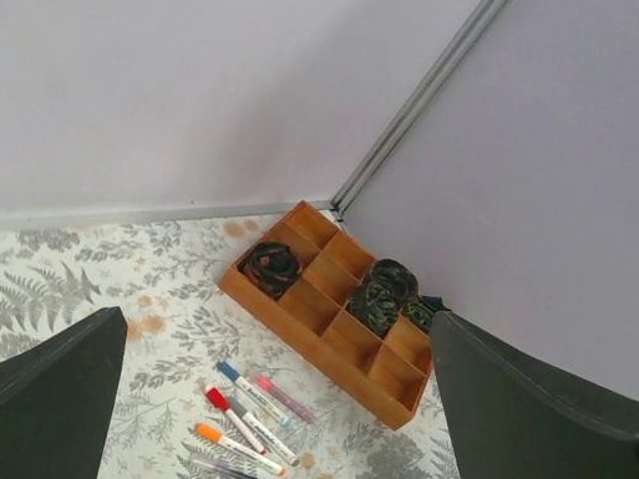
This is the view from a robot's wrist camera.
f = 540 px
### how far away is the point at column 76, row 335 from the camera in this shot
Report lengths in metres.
0.113 metres

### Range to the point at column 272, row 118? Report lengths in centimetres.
84.1 centimetres

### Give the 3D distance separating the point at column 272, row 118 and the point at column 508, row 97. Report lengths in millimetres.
389 millimetres

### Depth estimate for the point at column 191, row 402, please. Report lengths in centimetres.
66.0 centimetres

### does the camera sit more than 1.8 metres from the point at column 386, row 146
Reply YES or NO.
NO

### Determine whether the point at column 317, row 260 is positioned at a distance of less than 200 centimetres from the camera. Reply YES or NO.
YES

